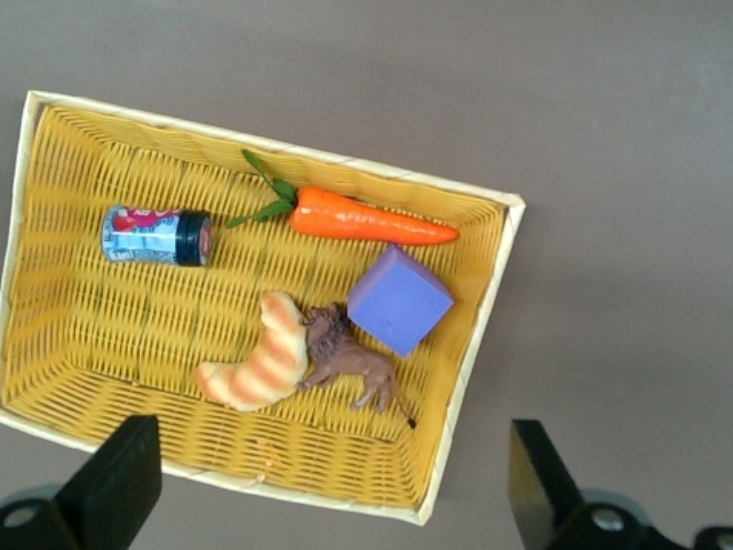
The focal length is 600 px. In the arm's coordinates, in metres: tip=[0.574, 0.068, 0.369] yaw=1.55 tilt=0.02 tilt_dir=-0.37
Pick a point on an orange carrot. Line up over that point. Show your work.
Orange carrot: at (323, 212)
Where the gripper would land: (366, 233)
Offset right in the picture: about -0.035 m
Offset up in the picture: about 0.019 m
Picture right, in the arm's axes = (cos(yaw), sin(yaw)) = (cos(1.55), sin(1.55)) = (0.021, 1.000)
Picture up, in the arm's axes = (-sin(yaw), cos(yaw)) = (-1.000, 0.021)
Move = offset right * picture right + offset up * picture up = -0.035 * (0.021, 1.000) + 0.019 * (-1.000, 0.021) = (-0.020, -0.035) m
Goal = tip + move = (0.574, 0.068) + (-0.020, -0.035) = (0.554, 0.033) m
Distance to move = sqrt((-0.020)^2 + (-0.035)^2) = 0.040 m
Lined up already (within 0.02 m)? 0.040 >= 0.02, so no
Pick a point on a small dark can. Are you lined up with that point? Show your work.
Small dark can: at (139, 235)
Where the gripper would land: (366, 233)
Offset right in the picture: about -0.181 m
Offset up in the picture: about 0.004 m
Picture right, in the arm's axes = (cos(yaw), sin(yaw)) = (cos(1.55), sin(1.55)) = (0.021, 1.000)
Picture up, in the arm's axes = (-sin(yaw), cos(yaw)) = (-1.000, 0.021)
Move = offset right * picture right + offset up * picture up = -0.181 * (0.021, 1.000) + 0.004 * (-1.000, 0.021) = (-0.008, -0.181) m
Goal = tip + move = (0.574, 0.068) + (-0.008, -0.181) = (0.566, -0.113) m
Distance to move = sqrt((-0.008)^2 + (-0.181)^2) = 0.181 m
Lined up (within 0.02 m)? 0.181 >= 0.02, so no
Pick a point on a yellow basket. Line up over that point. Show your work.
Yellow basket: at (102, 343)
Where the gripper would land: (366, 233)
Offset right in the picture: about -0.242 m
Offset up in the picture: about -0.102 m
Picture right, in the arm's axes = (cos(yaw), sin(yaw)) = (cos(1.55), sin(1.55)) = (0.021, 1.000)
Picture up, in the arm's axes = (-sin(yaw), cos(yaw)) = (-1.000, 0.021)
Move = offset right * picture right + offset up * picture up = -0.242 * (0.021, 1.000) + (-0.102) * (-1.000, 0.021) = (0.097, -0.244) m
Goal = tip + move = (0.574, 0.068) + (0.097, -0.244) = (0.671, -0.176) m
Distance to move = sqrt(0.097^2 + (-0.244)^2) = 0.263 m
Lined up already (within 0.02 m)? 0.263 >= 0.02, so no
